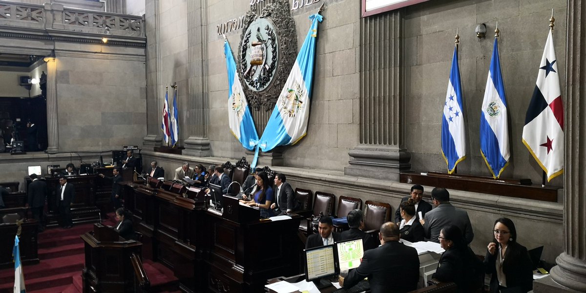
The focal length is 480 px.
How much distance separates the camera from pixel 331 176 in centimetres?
812

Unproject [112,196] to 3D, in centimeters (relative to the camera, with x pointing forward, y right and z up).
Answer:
(1221, -462, -127)

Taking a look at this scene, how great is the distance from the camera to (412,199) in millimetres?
5770

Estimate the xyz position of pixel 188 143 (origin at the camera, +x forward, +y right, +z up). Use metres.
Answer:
(13.38, -2.93, 0.09)

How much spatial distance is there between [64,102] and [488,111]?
517 inches

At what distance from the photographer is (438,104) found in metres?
6.75

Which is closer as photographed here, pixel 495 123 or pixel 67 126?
pixel 495 123

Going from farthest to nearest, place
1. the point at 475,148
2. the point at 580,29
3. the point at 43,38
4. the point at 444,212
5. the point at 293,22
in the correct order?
the point at 43,38 → the point at 293,22 → the point at 475,148 → the point at 444,212 → the point at 580,29

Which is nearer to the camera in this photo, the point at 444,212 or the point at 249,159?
the point at 444,212

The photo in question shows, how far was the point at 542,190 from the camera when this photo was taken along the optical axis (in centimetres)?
524

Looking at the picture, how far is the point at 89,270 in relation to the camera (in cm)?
671

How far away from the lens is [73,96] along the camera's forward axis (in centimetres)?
1503

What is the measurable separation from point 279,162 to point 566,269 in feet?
23.2

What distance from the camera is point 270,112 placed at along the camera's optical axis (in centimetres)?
1033

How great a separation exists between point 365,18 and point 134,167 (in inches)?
358

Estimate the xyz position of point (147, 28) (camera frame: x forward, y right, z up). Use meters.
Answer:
(16.28, -4.96, 4.05)

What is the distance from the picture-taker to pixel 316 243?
483 cm

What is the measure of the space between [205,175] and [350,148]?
3.89 meters

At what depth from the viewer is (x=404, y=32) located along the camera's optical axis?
714 cm

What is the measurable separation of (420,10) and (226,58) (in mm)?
5952

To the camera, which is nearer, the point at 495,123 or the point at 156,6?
the point at 495,123

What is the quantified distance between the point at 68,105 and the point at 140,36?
3.38 metres

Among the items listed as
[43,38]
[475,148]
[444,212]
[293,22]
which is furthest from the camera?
[43,38]
